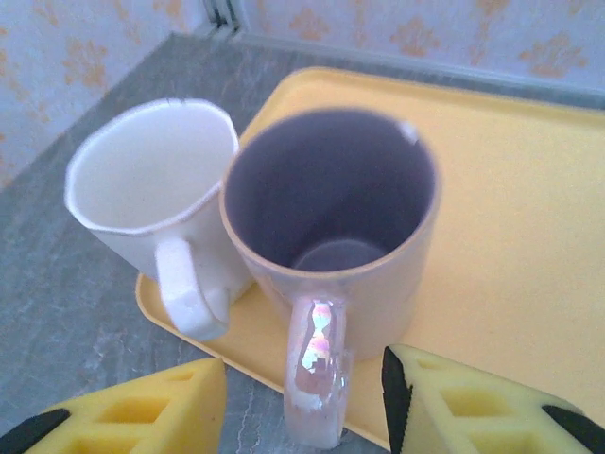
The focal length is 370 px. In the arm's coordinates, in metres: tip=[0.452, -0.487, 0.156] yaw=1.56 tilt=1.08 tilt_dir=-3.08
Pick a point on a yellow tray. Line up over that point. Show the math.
Yellow tray: pixel (529, 237)
Spot straight below the gripper: (317, 394)
Offset right in the image ≈ 0.132 m
Offset up in the image ≈ 0.108 m
Image right, in the arm's axes = (cos(yaw), sin(yaw)) = (cos(1.56), sin(1.56)) = (0.011, 1.000)
Image up, in the arm's axes = (-sin(yaw), cos(yaw)) = (-1.000, 0.011)
Move = offset right × image right + offset up × image up = 0.132 × (0.011, 1.000) + 0.108 × (-1.000, 0.011) = (-0.107, 0.133) m
Goal = tip + move = (0.452, -0.487) + (-0.107, 0.133) = (0.345, -0.354) m
Length of the move = √((-0.107)² + 0.133²) = 0.171 m
Lined up before moving (within 0.02 m)? 0.171 ≥ 0.02, so no
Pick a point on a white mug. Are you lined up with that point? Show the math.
White mug: pixel (152, 174)
Spot straight below the gripper: (317, 394)
Offset right in the image ≈ -0.086 m
Offset up in the image ≈ 0.113 m
Image right, in the arm's axes = (cos(yaw), sin(yaw)) = (cos(1.56), sin(1.56)) = (0.011, 1.000)
Image up, in the arm's axes = (-sin(yaw), cos(yaw)) = (-1.000, 0.011)
Move = offset right × image right + offset up × image up = -0.086 × (0.011, 1.000) + 0.113 × (-1.000, 0.011) = (-0.114, -0.085) m
Goal = tip + move = (0.452, -0.487) + (-0.114, -0.085) = (0.338, -0.572) m
Length of the move = √((-0.114)² + (-0.085)²) = 0.142 m
Lined up (within 0.02 m)? 0.142 ≥ 0.02, so no
